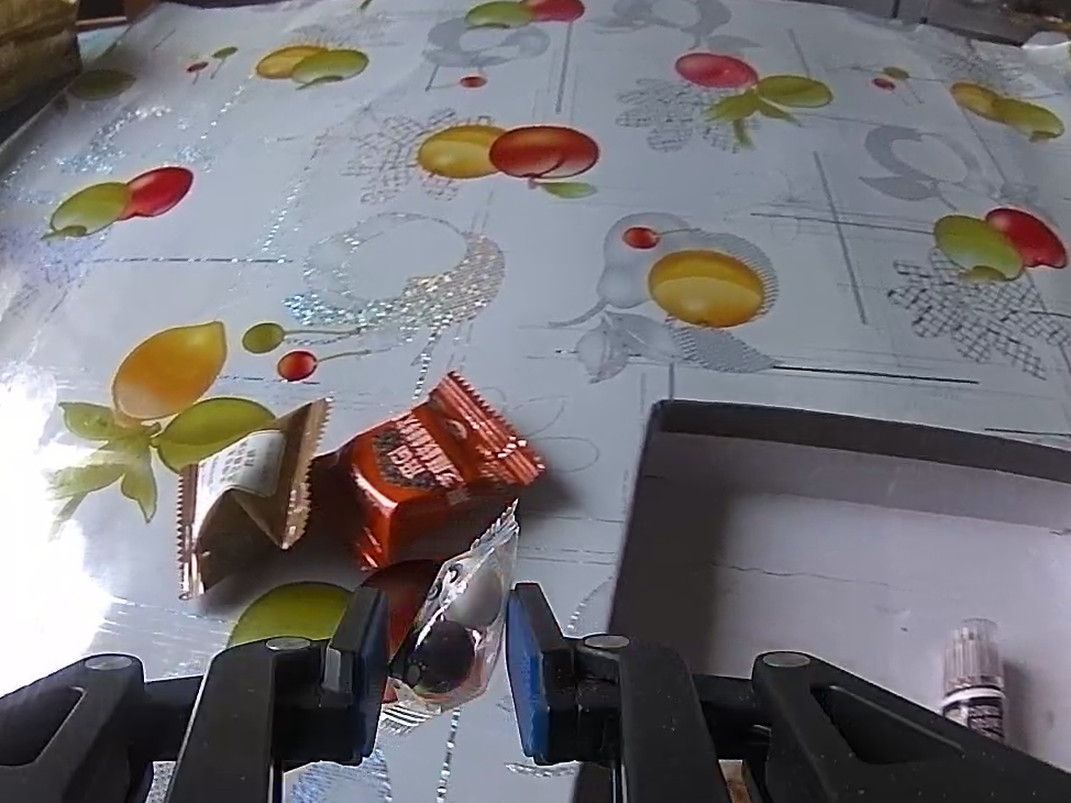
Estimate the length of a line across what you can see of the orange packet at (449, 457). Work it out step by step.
Actual size ~ 6.5 cm
Edges: (357, 519), (505, 420)
Apparent size = sqrt((505 - 357)**2 + (519 - 420)**2) = 178 px
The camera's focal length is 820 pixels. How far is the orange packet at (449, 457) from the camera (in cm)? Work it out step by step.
Distance from the camera = focal length * actual size / apparent size = 820 * 6.5 / 178 = 29.9 cm
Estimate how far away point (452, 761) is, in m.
0.234
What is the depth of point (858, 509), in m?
0.271
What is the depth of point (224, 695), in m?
0.083
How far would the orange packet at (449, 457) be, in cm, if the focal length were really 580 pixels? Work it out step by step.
Distance from the camera = focal length * actual size / apparent size = 580 * 6.5 / 178 = 21.2 cm
